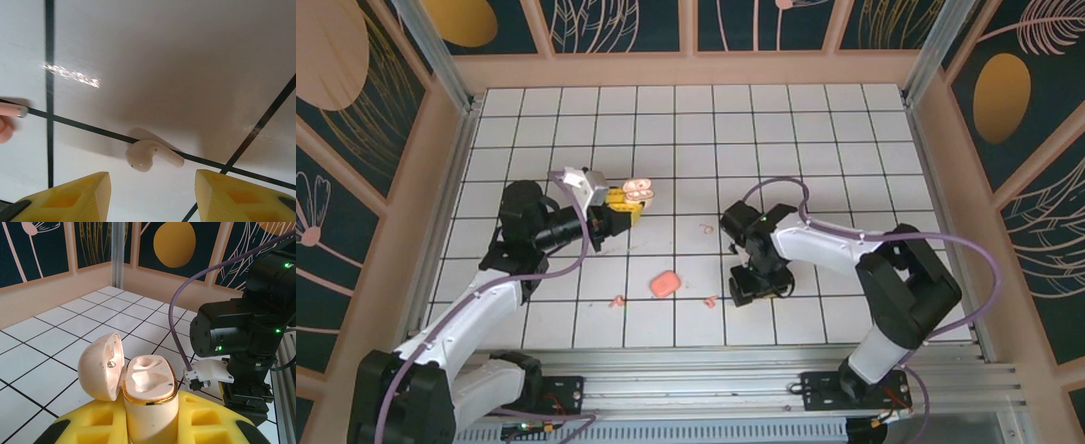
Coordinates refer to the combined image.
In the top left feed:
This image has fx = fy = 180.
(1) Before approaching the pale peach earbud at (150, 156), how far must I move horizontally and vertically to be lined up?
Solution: left 1 millimetre, then up 11 millimetres
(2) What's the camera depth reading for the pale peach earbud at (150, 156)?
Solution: roughly 93 millimetres
